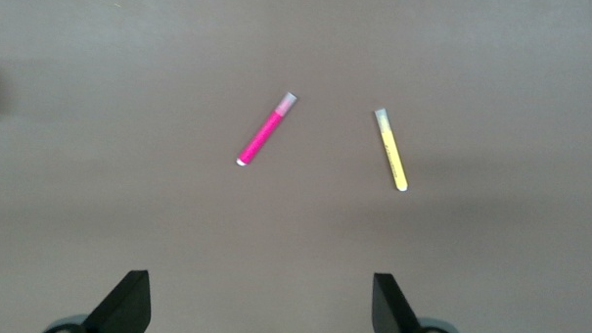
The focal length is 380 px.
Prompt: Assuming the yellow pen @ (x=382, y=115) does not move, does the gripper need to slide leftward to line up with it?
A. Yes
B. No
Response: B

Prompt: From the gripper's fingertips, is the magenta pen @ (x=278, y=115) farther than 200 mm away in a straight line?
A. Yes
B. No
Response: A

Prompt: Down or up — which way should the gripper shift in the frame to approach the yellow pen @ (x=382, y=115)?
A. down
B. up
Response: B

